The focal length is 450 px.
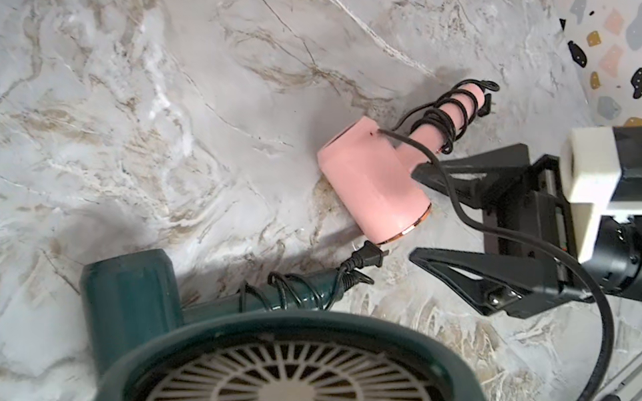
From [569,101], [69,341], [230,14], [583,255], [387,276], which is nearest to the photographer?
[583,255]

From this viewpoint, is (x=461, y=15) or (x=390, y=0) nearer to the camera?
(x=390, y=0)

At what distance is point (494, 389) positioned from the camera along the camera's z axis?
22.42 inches

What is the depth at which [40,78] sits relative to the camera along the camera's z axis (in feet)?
1.248

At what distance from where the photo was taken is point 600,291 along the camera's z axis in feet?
0.974

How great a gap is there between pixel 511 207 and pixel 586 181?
0.093 metres

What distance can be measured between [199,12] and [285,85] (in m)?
0.112

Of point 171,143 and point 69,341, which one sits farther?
point 171,143

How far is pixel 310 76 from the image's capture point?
507 millimetres

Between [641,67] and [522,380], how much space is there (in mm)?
476

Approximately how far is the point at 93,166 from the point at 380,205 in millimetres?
269

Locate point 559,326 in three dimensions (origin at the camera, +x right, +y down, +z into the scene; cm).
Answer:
(32.4, 16.2, 63.6)

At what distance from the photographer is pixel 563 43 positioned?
72.3 cm

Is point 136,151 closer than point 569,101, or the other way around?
point 136,151

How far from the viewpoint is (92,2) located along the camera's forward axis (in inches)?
16.09

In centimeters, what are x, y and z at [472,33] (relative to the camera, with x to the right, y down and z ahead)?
(20.6, -21.4, 63.6)

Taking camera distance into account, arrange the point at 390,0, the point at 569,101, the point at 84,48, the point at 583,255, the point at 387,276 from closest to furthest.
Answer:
the point at 583,255 → the point at 84,48 → the point at 387,276 → the point at 390,0 → the point at 569,101

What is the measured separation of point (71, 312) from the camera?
36.8cm

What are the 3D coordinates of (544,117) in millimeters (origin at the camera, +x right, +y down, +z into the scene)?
(324, -112, 680)

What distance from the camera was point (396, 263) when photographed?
527mm

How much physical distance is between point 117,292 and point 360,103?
1.095 feet

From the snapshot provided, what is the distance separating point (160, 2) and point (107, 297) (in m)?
0.276

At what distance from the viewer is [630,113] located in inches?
29.24
